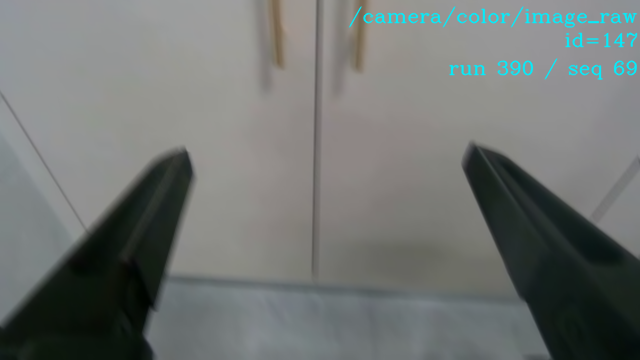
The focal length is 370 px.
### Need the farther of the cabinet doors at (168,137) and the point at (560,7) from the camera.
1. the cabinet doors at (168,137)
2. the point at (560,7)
1. the cabinet doors at (168,137)

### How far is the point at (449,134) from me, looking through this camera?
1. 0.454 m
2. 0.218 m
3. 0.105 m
1. 0.454 m

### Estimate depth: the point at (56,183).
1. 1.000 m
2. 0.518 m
2. 0.518 m

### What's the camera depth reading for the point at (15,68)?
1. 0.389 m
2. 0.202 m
1. 0.389 m

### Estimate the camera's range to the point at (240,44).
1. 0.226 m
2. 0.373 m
2. 0.373 m

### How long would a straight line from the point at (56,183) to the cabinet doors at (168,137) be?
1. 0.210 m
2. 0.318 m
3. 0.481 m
1. 0.210 m

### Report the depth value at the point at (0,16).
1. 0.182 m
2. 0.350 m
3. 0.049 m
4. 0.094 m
2. 0.350 m

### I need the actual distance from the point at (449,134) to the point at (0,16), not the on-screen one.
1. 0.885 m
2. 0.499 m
2. 0.499 m

